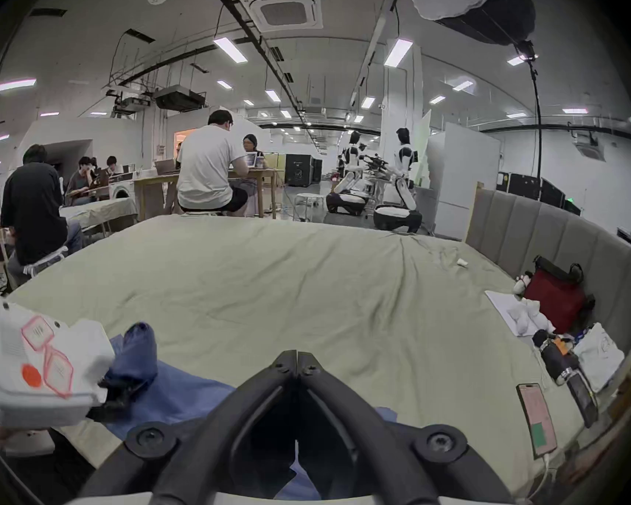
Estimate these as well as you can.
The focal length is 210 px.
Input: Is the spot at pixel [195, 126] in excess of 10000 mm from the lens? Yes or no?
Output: No
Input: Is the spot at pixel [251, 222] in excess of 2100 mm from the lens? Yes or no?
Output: No
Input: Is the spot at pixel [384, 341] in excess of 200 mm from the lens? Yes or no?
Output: Yes
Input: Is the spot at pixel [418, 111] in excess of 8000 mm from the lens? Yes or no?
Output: No
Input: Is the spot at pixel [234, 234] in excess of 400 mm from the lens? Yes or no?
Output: Yes
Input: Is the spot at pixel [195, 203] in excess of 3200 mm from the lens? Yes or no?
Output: No
